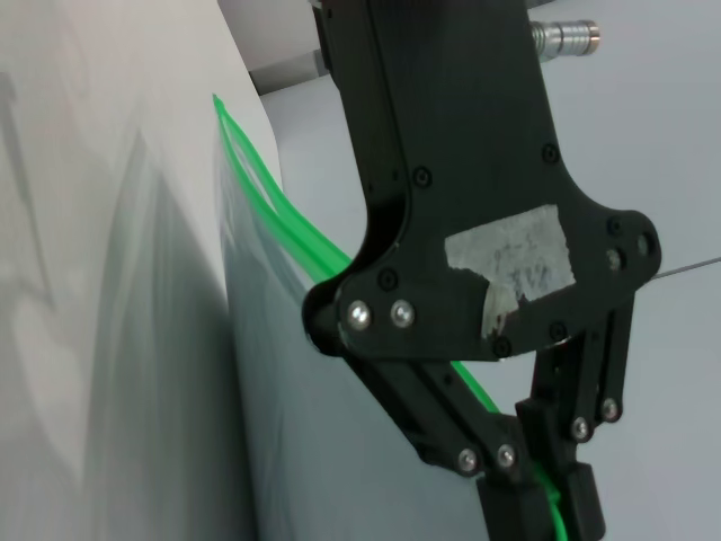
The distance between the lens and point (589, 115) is 25.6 in.
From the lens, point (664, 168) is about 23.3 in away.
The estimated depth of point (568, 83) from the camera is 26.8 in.
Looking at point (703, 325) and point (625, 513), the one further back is point (703, 325).
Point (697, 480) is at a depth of 17.1 in.
